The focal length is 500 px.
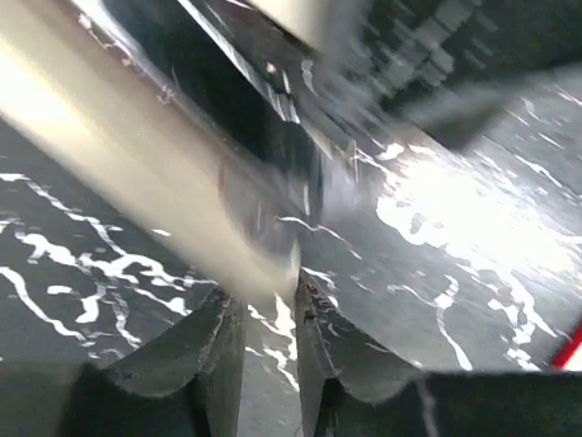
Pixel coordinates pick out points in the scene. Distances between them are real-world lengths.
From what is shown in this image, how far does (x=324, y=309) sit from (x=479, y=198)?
6.09 inches

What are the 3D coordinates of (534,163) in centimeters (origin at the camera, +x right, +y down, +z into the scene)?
(12.1, -2.8, 25.0)

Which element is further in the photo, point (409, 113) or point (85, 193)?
point (85, 193)

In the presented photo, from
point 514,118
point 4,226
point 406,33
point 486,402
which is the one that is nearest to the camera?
point 486,402

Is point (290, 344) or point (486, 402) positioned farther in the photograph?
point (290, 344)

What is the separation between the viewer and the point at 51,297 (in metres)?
0.272

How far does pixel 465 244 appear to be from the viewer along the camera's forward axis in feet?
0.834

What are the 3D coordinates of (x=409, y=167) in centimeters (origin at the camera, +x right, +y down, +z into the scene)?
(6.0, -2.6, 25.4)

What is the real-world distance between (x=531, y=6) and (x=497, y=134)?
0.638 feet

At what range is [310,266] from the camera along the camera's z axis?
0.261 metres

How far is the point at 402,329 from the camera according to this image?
25.9 cm

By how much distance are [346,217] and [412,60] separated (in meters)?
0.180

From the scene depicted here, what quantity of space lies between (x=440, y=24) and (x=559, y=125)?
0.680 ft

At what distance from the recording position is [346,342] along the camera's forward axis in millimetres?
93

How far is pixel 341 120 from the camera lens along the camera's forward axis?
0.092 metres

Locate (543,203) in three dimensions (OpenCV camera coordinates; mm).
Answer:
(126, -7, 250)

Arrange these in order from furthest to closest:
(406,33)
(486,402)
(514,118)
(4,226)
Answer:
(4,226) > (514,118) > (406,33) > (486,402)

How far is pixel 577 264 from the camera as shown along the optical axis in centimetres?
25.1

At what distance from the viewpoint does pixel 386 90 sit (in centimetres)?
8.5

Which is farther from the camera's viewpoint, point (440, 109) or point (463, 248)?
point (463, 248)

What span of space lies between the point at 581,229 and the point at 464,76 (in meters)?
0.208

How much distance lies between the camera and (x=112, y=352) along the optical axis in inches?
10.66
